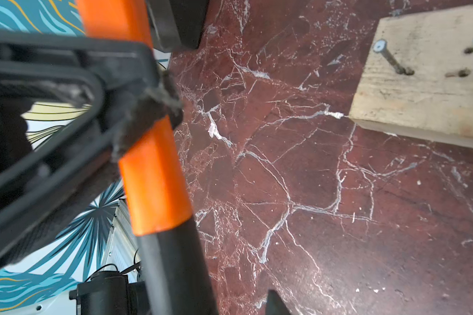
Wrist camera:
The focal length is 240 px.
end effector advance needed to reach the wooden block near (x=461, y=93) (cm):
10.0
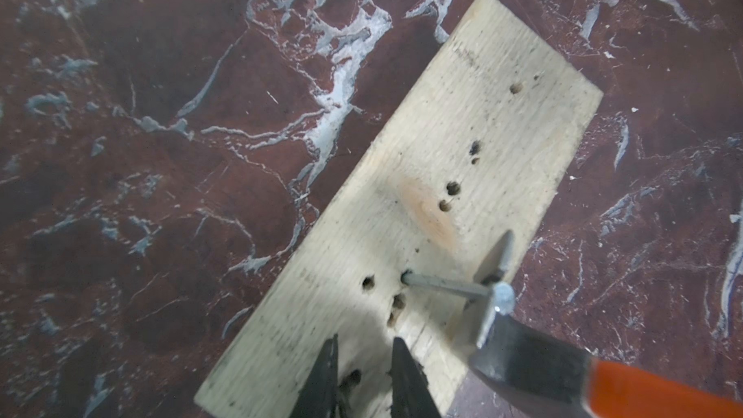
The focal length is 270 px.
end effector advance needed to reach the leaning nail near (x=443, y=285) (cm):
1.0
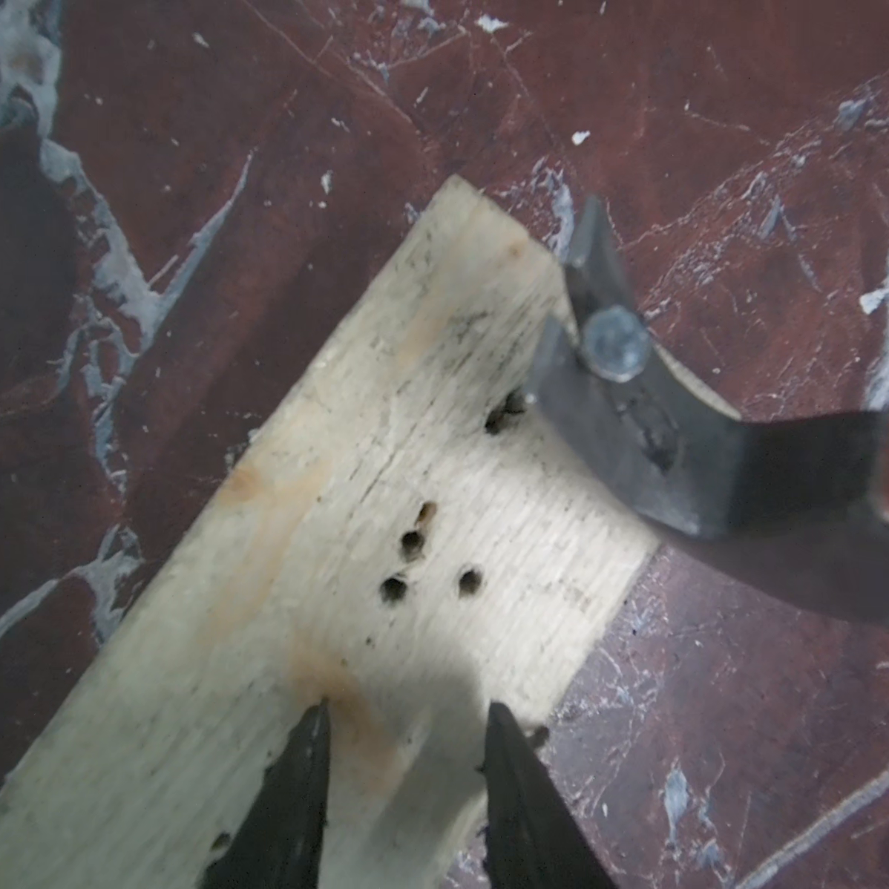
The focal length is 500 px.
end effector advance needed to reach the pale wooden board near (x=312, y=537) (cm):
2.0
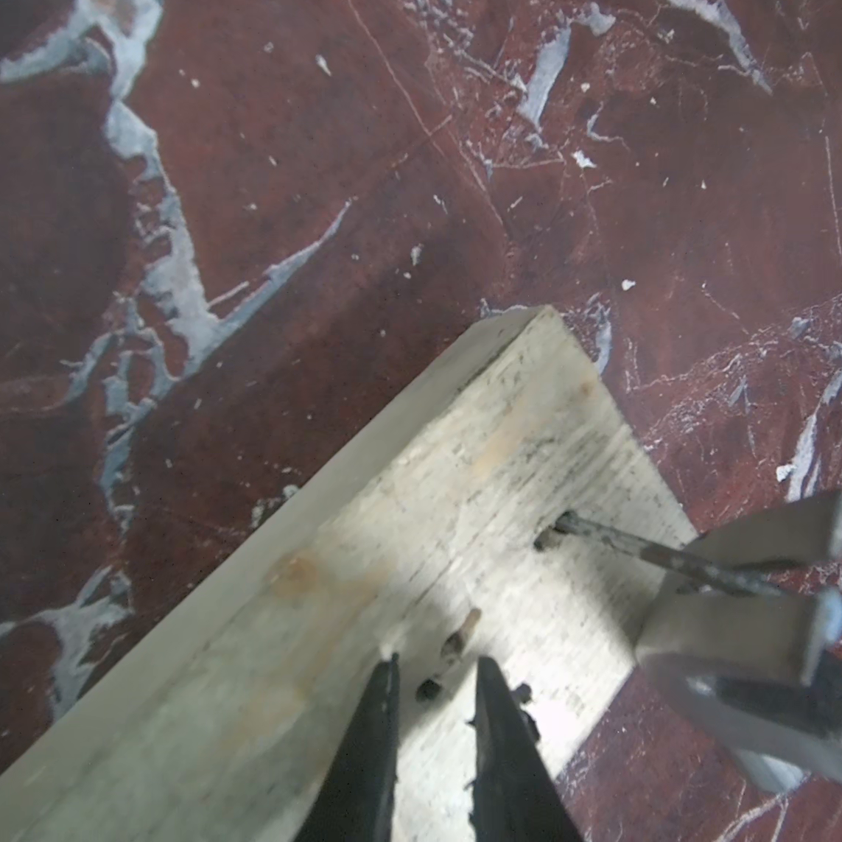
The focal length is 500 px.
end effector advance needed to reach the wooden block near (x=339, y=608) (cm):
0.6
